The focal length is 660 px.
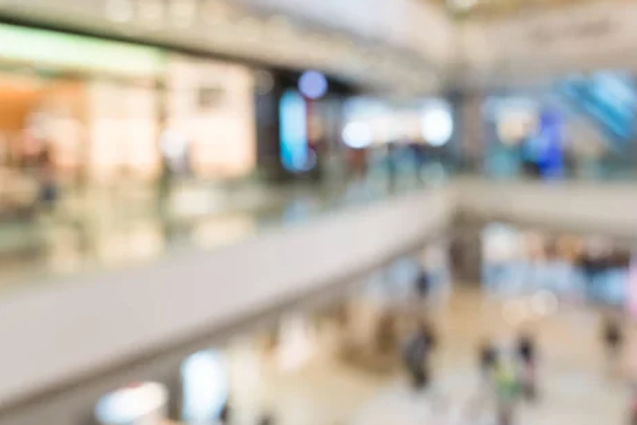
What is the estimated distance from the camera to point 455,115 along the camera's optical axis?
17460 millimetres

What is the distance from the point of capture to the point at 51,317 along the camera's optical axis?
15.4ft

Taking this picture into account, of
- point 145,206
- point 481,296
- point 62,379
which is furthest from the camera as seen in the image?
point 481,296

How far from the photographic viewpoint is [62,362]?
482 cm

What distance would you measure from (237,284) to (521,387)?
5.76 m

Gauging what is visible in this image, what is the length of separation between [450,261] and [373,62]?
7682 millimetres

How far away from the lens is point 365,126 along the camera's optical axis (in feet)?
55.0

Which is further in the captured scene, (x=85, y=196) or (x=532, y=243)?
(x=532, y=243)

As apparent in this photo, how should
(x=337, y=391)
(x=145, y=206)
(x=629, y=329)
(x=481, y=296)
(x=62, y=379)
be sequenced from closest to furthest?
1. (x=62, y=379)
2. (x=145, y=206)
3. (x=337, y=391)
4. (x=629, y=329)
5. (x=481, y=296)

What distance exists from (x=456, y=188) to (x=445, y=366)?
429 centimetres

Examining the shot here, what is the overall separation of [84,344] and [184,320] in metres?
1.13

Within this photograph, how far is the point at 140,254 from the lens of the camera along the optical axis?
18.5 ft

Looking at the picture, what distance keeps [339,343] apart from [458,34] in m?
7.47

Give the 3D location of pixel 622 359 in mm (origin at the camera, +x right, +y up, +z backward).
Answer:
(5421, -2626, -11652)

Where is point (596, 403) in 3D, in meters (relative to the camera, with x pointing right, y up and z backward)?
(4.24, -2.91, -10.00)

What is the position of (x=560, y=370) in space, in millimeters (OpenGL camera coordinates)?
(4200, -2740, -11381)

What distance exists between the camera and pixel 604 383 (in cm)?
1076

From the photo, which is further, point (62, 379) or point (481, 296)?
point (481, 296)

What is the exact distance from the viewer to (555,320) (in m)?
14.2

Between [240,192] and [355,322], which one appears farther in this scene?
[355,322]

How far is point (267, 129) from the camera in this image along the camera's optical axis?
14019 millimetres

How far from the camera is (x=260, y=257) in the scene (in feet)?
22.8

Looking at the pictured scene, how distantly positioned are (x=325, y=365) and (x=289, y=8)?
6.95 meters
